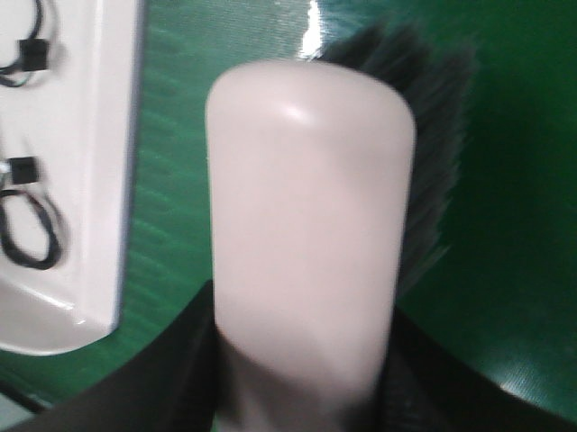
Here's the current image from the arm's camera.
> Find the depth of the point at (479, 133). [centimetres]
The point at (479, 133) sits about 17.0 cm away.
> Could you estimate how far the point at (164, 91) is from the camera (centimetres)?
Around 21.2 cm.
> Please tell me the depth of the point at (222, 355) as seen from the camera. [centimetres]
The depth is 10.2 cm.
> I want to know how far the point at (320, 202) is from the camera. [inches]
It's about 3.1 in away.
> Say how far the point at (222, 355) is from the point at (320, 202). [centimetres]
That's roughly 4.8 cm.
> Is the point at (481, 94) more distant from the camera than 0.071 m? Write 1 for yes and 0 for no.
1
